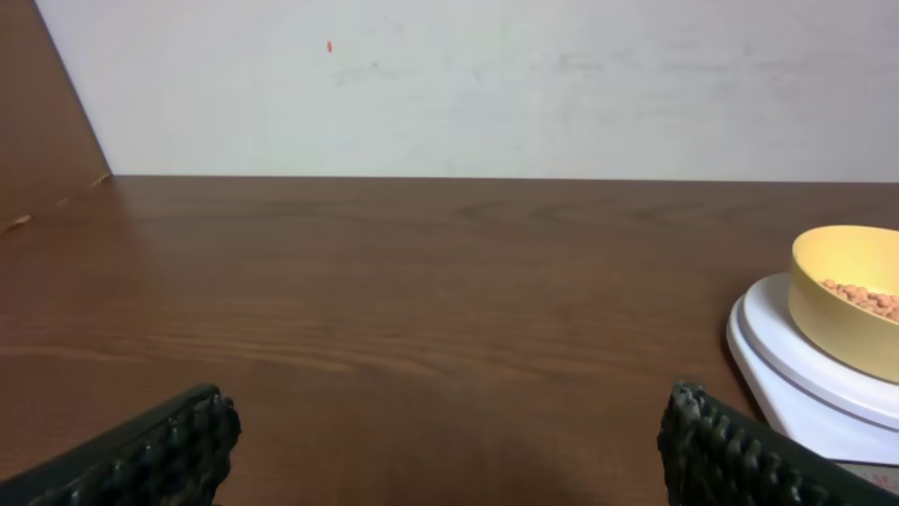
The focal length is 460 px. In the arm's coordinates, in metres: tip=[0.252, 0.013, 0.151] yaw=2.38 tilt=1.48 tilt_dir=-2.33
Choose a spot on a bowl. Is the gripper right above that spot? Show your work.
Bowl: pixel (844, 253)
Going straight down, the gripper lands: below the image
Offset right in the image: about 0.273 m
Offset up in the image: about 0.205 m
Image right, in the arm's axes = (cos(yaw), sin(yaw)) = (cos(2.38), sin(2.38)) = (-0.724, 0.690)
Image up, in the arm's axes = (-sin(yaw), cos(yaw)) = (-0.690, -0.724)
Move = offset right * image right + offset up * image up = 0.273 * (-0.724, 0.690) + 0.205 * (-0.690, -0.724) = (-0.339, 0.040) m
Target = tip + move = (0.252, 0.013) + (-0.339, 0.040) = (-0.087, 0.053) m
Length of the move = sqrt((-0.339)^2 + 0.040^2) = 0.341 m
Lined up (within 0.02 m)? 0.341 >= 0.02, so no
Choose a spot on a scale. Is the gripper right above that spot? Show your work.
Scale: pixel (829, 405)
Going straight down, the gripper lands: below the image
Offset right in the image: about 0.216 m
Offset up in the image: about 0.114 m
Image right, in the arm's axes = (cos(yaw), sin(yaw)) = (cos(2.38), sin(2.38)) = (-0.724, 0.690)
Image up, in the arm's axes = (-sin(yaw), cos(yaw)) = (-0.690, -0.724)
Move = offset right * image right + offset up * image up = 0.216 * (-0.724, 0.690) + 0.114 * (-0.690, -0.724) = (-0.235, 0.067) m
Target = tip + move = (0.252, 0.013) + (-0.235, 0.067) = (0.017, 0.080) m
Length of the move = sqrt((-0.235)^2 + 0.067^2) = 0.244 m
Lined up (within 0.02 m)? 0.244 >= 0.02, so no
